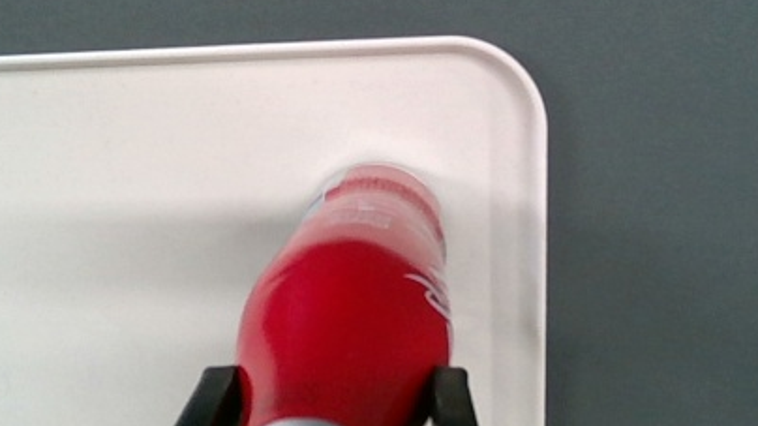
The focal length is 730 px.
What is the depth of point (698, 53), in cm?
26.4
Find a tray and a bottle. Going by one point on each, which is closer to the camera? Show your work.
Tray: pixel (14, 248), depth ≈ 29.7 cm
Bottle: pixel (344, 338), depth ≈ 14.0 cm
Compare the depths: 14.0 < 29.7
Closer to the camera: bottle
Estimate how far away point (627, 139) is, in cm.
27.2
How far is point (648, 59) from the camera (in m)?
0.265
